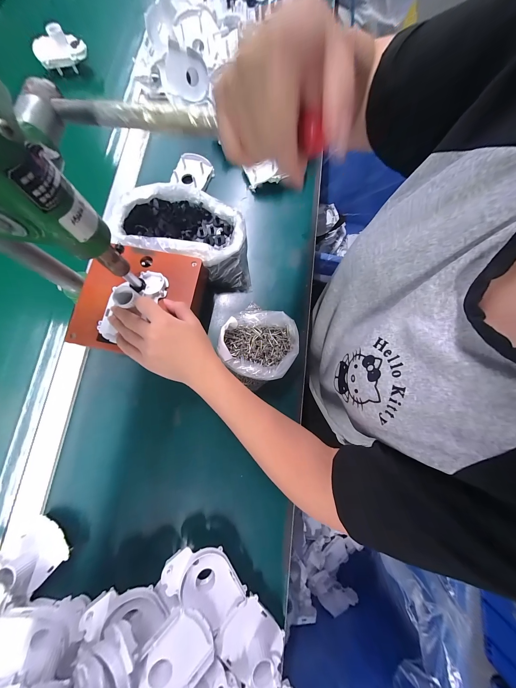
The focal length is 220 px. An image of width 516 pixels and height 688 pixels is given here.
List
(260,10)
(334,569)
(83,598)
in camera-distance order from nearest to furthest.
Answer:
(83,598)
(260,10)
(334,569)

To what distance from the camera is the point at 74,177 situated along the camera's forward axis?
0.535m

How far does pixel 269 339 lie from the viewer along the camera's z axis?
328 mm

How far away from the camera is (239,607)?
27.5 centimetres

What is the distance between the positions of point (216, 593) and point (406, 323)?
1.262 ft

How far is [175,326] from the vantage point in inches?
10.44

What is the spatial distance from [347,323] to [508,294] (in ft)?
0.505

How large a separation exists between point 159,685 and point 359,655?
50.4 centimetres

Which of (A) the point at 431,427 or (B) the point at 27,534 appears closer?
(A) the point at 431,427

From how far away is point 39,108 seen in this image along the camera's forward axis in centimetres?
16.8

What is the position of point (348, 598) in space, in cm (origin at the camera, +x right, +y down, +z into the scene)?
(24.2, 67.9, 59.4)

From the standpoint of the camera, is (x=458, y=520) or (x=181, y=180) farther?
(x=181, y=180)

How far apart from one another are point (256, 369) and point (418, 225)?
23.4 centimetres

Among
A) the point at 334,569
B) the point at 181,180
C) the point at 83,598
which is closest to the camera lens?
the point at 83,598

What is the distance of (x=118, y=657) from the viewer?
0.741 ft

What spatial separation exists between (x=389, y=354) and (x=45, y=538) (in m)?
0.478

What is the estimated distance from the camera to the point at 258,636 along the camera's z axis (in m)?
0.270

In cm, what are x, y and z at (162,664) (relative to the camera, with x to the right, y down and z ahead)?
(-10.3, 34.6, 24.0)

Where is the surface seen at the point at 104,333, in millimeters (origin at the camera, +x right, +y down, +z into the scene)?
(-200, -13, 289)

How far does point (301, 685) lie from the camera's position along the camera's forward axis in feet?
1.344

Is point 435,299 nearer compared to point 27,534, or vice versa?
point 435,299

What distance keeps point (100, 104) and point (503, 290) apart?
1.101 ft

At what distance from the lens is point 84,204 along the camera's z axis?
179 millimetres
